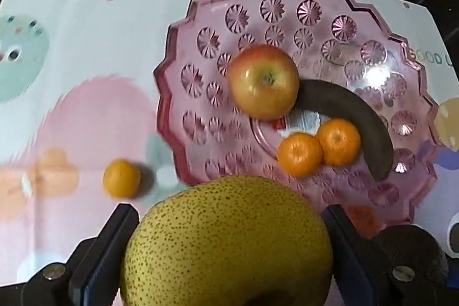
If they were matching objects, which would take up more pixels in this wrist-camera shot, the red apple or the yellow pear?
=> the yellow pear
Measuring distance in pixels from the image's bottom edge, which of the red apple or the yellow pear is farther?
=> the red apple
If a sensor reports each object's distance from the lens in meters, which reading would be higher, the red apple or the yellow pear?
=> the red apple
